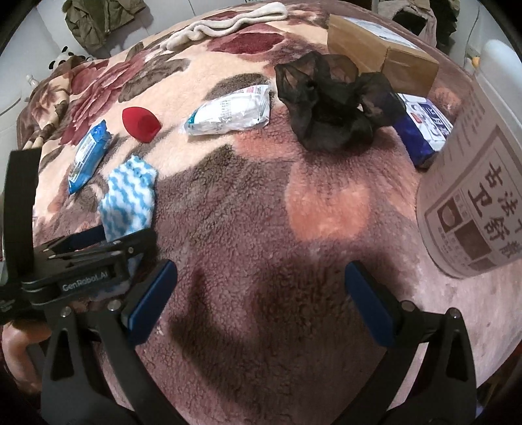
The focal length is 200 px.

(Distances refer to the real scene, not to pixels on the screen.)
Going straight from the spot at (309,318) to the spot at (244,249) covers 0.064 m.
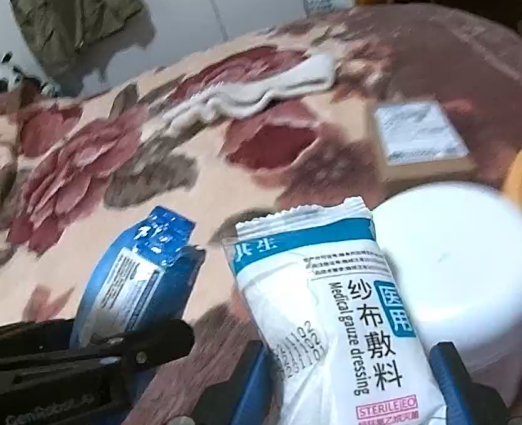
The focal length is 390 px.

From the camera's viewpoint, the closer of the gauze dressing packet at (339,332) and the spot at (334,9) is the gauze dressing packet at (339,332).
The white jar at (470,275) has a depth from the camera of 0.140 m.
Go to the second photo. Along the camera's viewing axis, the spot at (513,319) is 0.124 m out.
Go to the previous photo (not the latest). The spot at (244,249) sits 0.138 m from the camera.
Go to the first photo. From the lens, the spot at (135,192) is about 0.176 m away.
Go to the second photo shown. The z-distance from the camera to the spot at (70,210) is 0.767 m.
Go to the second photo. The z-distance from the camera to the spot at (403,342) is 0.100 m.
